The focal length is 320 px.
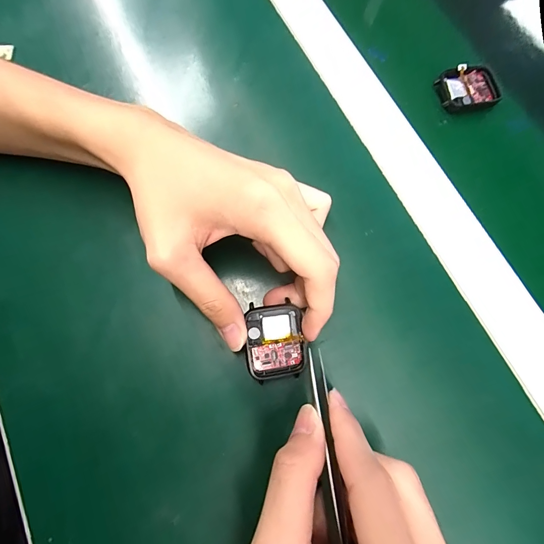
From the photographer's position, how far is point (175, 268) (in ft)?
0.560

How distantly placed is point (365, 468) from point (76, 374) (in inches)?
6.83

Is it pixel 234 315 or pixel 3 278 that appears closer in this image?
pixel 234 315

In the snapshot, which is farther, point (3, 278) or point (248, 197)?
point (3, 278)

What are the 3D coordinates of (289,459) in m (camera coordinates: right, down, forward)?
(0.008, 0.086, 0.148)

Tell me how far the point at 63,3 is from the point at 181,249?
0.950 feet

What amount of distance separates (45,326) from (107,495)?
0.361ft

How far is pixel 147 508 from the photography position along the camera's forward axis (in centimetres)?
18.2

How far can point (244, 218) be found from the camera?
0.160 m

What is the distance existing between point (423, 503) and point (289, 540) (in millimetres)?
59

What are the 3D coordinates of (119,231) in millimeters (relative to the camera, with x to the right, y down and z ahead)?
(-105, -28, 222)

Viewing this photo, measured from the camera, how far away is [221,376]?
0.206 m

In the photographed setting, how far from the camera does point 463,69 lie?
0.262 m

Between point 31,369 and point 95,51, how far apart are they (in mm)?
258

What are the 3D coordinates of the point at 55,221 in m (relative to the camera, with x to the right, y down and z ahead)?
(-0.157, -0.036, 0.232)

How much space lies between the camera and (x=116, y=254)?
220mm

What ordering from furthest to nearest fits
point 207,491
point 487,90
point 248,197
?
point 487,90
point 207,491
point 248,197

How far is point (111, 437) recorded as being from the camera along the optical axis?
19.4 centimetres

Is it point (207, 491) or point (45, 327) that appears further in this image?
point (45, 327)

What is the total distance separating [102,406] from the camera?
197mm

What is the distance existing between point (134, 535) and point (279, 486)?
10.4 centimetres

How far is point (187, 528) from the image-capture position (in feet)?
0.595

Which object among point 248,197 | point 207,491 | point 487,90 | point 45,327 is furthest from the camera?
point 487,90
